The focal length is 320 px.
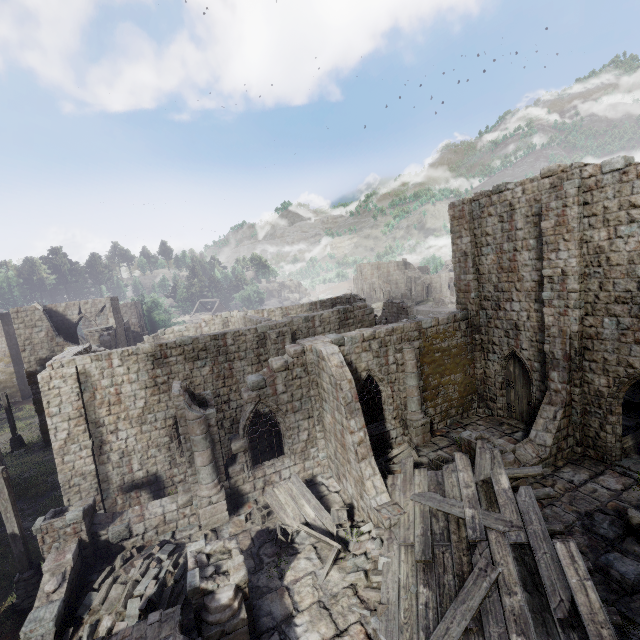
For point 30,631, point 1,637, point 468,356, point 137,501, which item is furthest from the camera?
point 468,356

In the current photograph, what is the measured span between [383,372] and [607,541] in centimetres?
914

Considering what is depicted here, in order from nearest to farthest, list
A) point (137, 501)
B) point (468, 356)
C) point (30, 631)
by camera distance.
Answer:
point (30, 631), point (137, 501), point (468, 356)

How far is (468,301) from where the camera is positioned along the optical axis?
1772cm

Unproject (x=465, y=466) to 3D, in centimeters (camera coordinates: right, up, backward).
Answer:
(501, -504, -1101)

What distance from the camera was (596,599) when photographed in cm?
693

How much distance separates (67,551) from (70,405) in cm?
555

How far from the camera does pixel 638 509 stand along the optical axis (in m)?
10.5

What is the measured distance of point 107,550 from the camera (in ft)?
37.6

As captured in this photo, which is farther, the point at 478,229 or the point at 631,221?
the point at 478,229

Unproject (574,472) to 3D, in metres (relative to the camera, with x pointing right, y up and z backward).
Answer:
(10.09, -6.05, -12.69)

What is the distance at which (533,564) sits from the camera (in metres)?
7.96

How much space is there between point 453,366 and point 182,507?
14.3 metres

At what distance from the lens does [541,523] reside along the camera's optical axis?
8.62m

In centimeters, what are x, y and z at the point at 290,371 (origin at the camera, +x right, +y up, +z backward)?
(-126, -221, -1370)

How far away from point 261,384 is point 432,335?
361 inches

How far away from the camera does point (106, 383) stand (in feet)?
46.6

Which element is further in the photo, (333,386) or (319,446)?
(319,446)

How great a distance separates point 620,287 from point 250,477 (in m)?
16.0

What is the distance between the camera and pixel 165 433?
15312 mm

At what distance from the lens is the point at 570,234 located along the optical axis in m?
12.5

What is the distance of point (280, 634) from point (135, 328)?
4066cm
